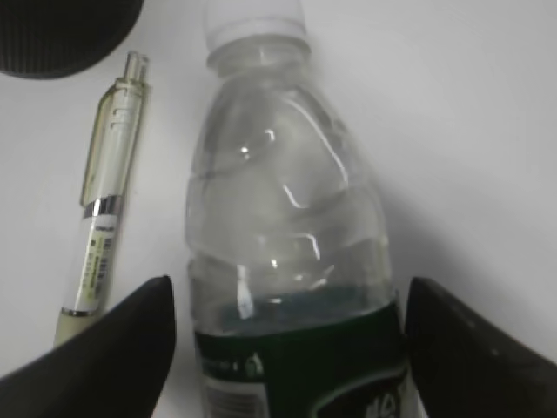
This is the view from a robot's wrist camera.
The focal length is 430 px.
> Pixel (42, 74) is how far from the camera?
Around 15.8cm
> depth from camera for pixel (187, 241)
Around 15.6cm
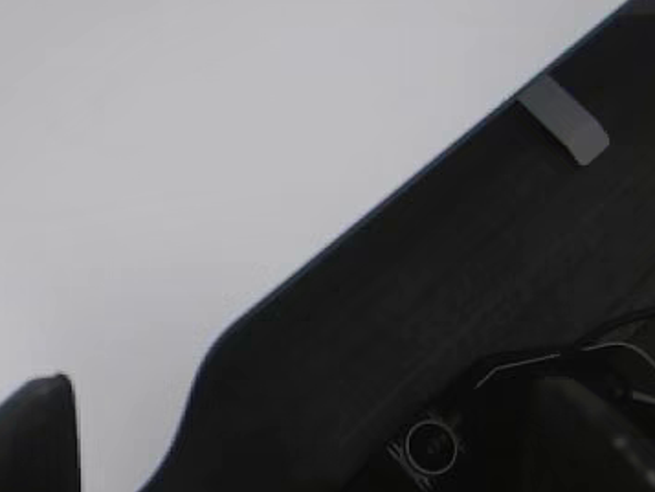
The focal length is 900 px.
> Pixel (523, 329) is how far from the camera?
Around 103.8cm
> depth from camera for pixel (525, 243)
Around 107.2cm
